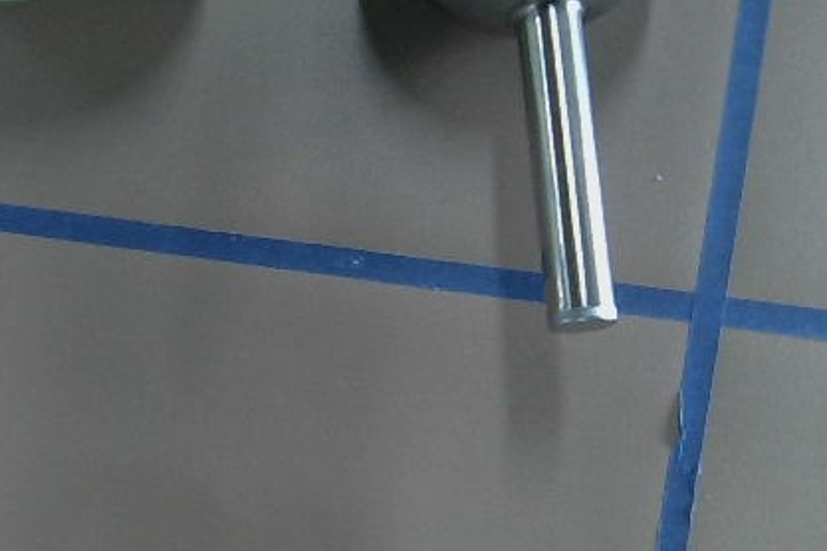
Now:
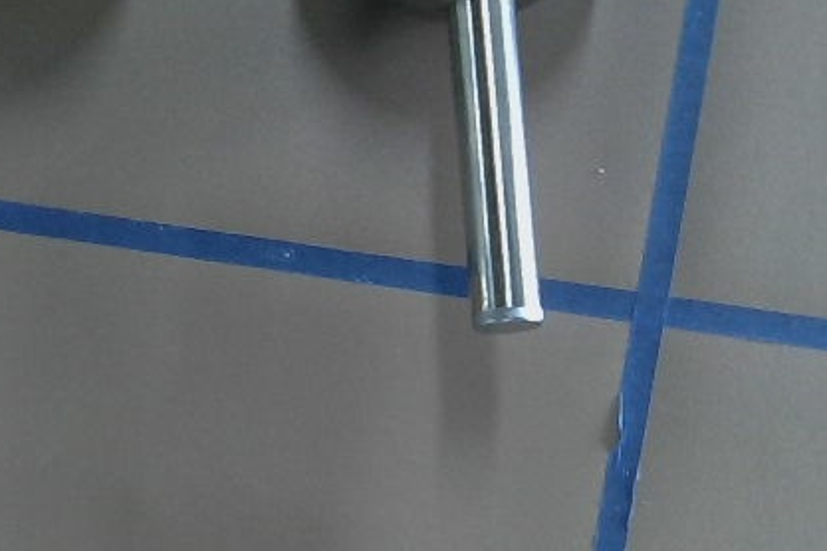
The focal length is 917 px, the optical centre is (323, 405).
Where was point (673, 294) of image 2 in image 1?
[730, 295]
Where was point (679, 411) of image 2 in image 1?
[738, 407]
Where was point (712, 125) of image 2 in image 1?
[765, 133]
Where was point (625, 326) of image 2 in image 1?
[685, 326]
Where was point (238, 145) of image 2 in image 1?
[308, 158]
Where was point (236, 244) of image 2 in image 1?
[307, 253]
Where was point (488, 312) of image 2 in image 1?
[564, 312]
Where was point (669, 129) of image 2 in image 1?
[723, 137]
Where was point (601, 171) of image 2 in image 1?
[659, 178]
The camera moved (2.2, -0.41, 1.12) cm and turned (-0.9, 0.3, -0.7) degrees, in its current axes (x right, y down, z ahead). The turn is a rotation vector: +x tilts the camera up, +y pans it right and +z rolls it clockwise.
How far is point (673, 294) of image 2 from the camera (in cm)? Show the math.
In image 1: (730, 295)
Lens distortion: small
Without the rotation = (730, 295) rotated by (0.9, -0.3, 0.7) degrees = (726, 286)
Parallax in x = 726 - 673 = 53 px
Pixels from centre = 726 - 323 = 403 px
Depth = (focal length * move right - pixels from centre * move ahead) / parallax = (917 * 2.2 - 403 * 1.12) / 53 = (2017.4 - 451.36) / 53 = 1566.04 / 53 = 29.5 cm
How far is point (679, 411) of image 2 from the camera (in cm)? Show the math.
In image 1: (738, 407)
Lens distortion: small
Without the rotation = (738, 407) rotated by (0.9, -0.3, 0.7) degrees = (732, 398)
Parallax in x = 732 - 679 = 53 px
Pixels from centre = 732 - 323 = 409 px
Depth = (focal length * move right - pixels from centre * move ahead) / parallax = (917 * 2.2 - 409 * 1.12) / 53 = (2017.4 - 458.08) / 53 = 1559.32 / 53 = 29.4 cm
